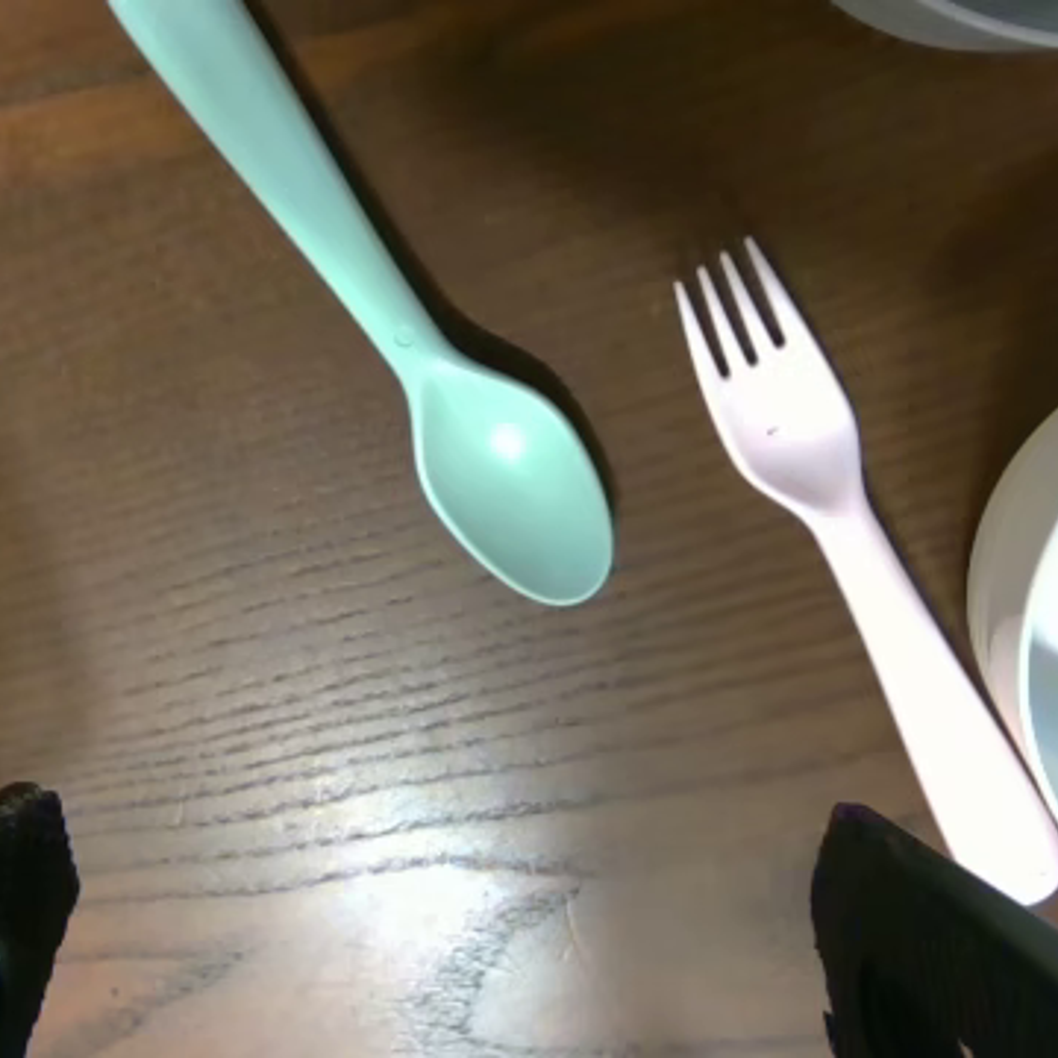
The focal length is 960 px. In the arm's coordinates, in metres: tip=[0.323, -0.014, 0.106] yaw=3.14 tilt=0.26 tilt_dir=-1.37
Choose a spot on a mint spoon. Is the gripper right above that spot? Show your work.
Mint spoon: at (506, 468)
Where the gripper would land: (460, 591)
Error right in the picture ≈ 0.010 m
Error up in the picture ≈ 0.029 m
Picture right, in the arm's axes = (cos(yaw), sin(yaw)) = (cos(3.14), sin(3.14)) = (-1.000, 0.002)
Picture up, in the arm's axes = (-sin(yaw), cos(yaw)) = (-0.002, -1.000)
Move = error right × picture right + error up × picture up = 0.010 × (-1.000, 0.002) + 0.029 × (-0.002, -1.000) = (-0.010, -0.029) m
Target = tip + move = (0.323, -0.014) + (-0.010, -0.029) = (0.313, -0.043) m
Distance to move = √((-0.010)² + (-0.029)²) = 0.031 m
Lined up (within 0.02 m)? 0.031 ≥ 0.02, so no
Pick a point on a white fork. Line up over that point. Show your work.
White fork: at (774, 395)
Where the gripper would land: (460, 591)
Error right in the picture ≈ 0.064 m
Error up in the picture ≈ 0.044 m
Picture right, in the arm's axes = (cos(yaw), sin(yaw)) = (cos(3.14), sin(3.14)) = (-1.000, 0.002)
Picture up, in the arm's axes = (-sin(yaw), cos(yaw)) = (-0.002, -1.000)
Move = error right × picture right + error up × picture up = 0.064 × (-1.000, 0.002) + 0.044 × (-0.002, -1.000) = (-0.064, -0.044) m
Target = tip + move = (0.323, -0.014) + (-0.064, -0.044) = (0.259, -0.058) m
Distance to move = √((-0.064)² + (-0.044)²) = 0.078 m
Lined up already (within 0.02 m)? 0.078 ≥ 0.02, so no
